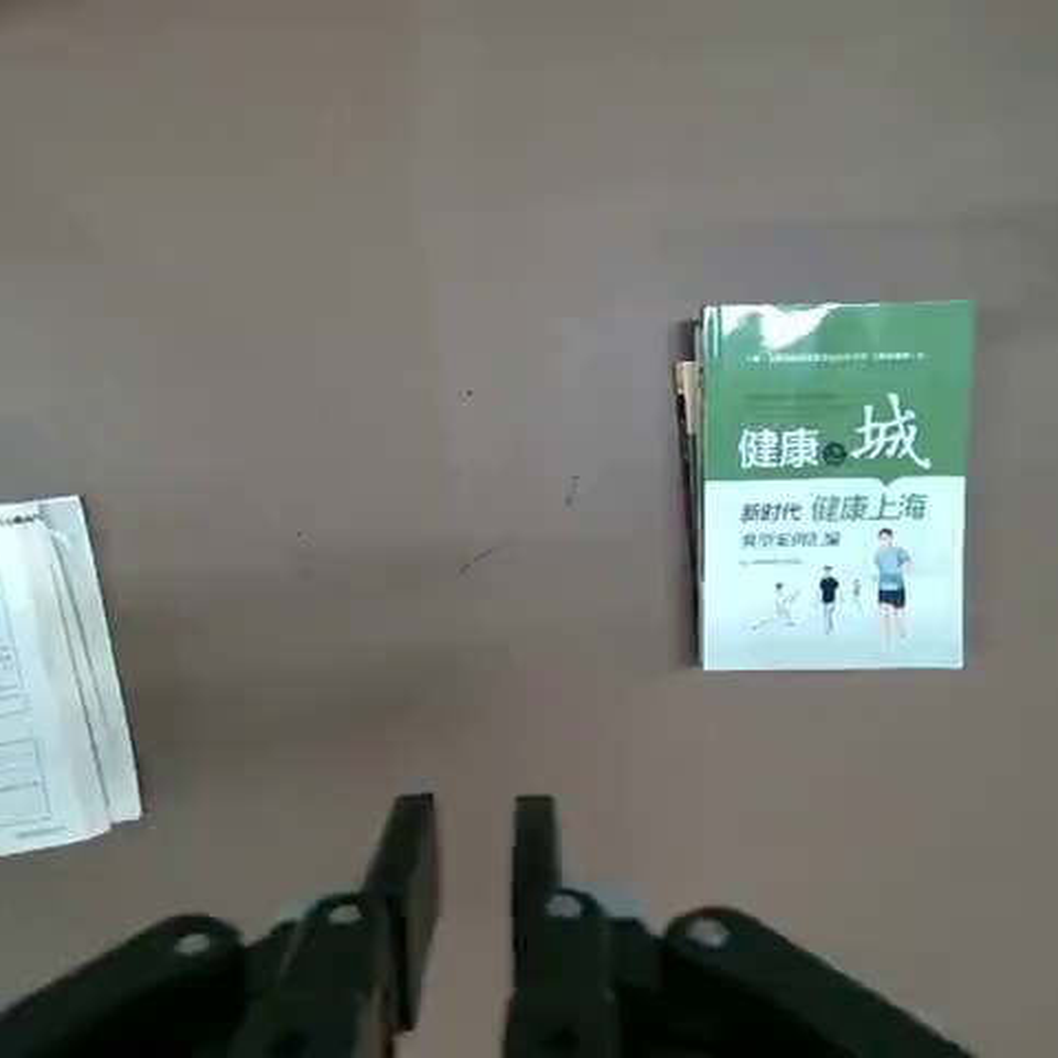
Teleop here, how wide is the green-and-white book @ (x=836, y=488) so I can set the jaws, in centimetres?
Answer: About 17.6 centimetres, judging by the image.
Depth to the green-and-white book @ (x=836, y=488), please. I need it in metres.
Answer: Estimated at 0.557 metres.
